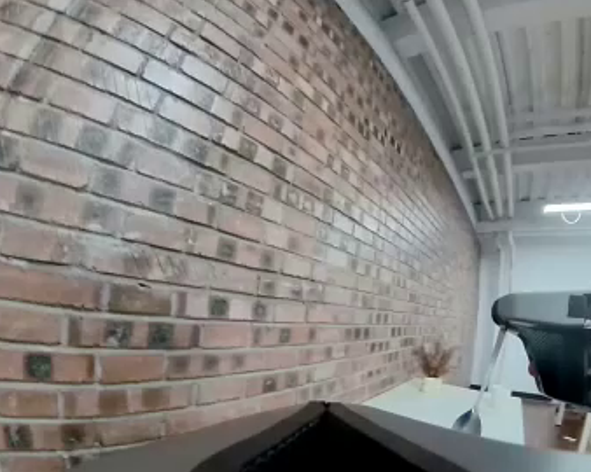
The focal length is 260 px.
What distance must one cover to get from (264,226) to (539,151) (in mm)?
2867

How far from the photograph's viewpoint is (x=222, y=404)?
497 mm

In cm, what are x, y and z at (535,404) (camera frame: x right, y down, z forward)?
(317.1, 213.5, 221.5)

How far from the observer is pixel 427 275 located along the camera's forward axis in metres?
1.494

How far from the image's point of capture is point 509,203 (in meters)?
2.569

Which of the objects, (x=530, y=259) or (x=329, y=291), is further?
(x=530, y=259)

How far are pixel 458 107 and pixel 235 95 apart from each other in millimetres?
1617

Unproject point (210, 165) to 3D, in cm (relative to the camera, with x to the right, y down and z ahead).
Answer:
(-17.5, -14.8, 54.2)

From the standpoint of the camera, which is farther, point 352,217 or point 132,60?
point 352,217

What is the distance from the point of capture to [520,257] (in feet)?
10.112

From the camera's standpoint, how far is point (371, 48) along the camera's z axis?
1.160 meters

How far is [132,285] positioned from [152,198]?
0.515 ft

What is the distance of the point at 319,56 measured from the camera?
0.841 m

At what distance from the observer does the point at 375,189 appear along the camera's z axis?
104.2cm

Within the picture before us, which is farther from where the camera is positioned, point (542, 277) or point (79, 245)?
point (542, 277)

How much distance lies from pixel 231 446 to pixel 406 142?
155.6 cm

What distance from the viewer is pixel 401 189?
124.5 centimetres

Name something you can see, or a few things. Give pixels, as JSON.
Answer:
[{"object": "spoon", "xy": [481, 385]}]
